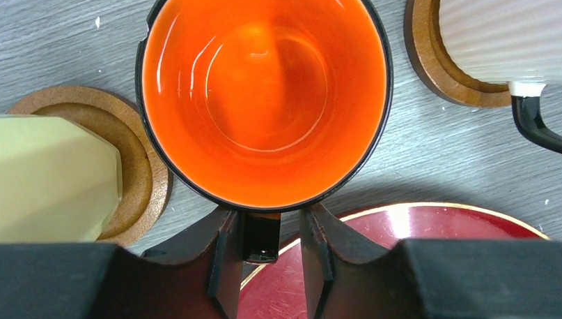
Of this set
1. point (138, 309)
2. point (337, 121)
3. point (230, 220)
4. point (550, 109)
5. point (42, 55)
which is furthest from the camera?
point (550, 109)

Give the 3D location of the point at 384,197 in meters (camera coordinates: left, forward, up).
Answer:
(-0.072, 0.212, -0.026)

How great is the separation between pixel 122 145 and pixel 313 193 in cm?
13.7

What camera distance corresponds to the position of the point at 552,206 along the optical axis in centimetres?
22.0

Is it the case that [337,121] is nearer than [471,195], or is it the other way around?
[337,121]

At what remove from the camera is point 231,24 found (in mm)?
118

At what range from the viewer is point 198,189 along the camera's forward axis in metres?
0.105

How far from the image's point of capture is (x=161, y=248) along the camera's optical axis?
77 mm

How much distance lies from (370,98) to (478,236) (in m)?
0.176

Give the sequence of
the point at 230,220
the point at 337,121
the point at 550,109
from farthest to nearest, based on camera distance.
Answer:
1. the point at 550,109
2. the point at 337,121
3. the point at 230,220

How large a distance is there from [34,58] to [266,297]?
0.719 ft

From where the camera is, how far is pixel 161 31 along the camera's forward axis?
0.318ft

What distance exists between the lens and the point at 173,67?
0.107 m

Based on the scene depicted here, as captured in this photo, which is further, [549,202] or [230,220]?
[549,202]

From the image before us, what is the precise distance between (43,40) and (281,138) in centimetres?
16.3

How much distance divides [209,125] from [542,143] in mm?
162

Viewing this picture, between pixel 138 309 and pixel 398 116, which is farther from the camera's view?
pixel 398 116

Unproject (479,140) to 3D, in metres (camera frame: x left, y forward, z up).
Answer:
(-0.136, 0.207, 0.013)

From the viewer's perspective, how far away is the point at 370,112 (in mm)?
106

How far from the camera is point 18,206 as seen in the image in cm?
9.5

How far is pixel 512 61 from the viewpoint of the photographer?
0.139 meters

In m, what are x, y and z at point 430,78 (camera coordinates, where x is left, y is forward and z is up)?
(-0.092, 0.186, 0.050)

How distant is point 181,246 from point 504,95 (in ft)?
0.688
